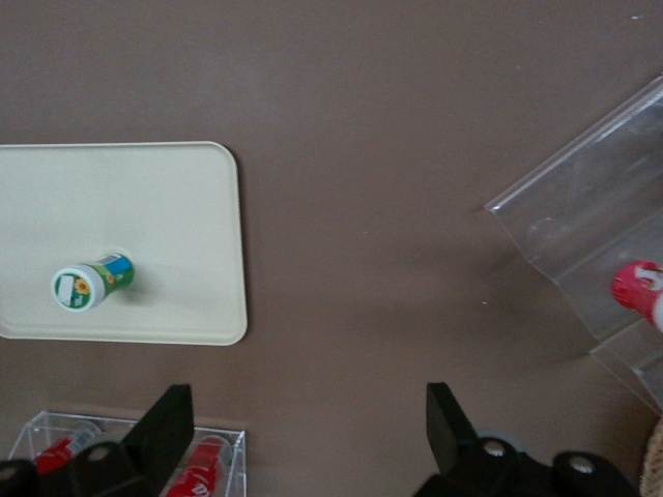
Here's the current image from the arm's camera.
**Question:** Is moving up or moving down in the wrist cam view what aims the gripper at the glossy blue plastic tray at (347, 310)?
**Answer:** I can't answer that: there isn't a glossy blue plastic tray in the photo.

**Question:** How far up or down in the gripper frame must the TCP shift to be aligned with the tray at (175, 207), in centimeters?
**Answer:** up: 6.0 centimeters

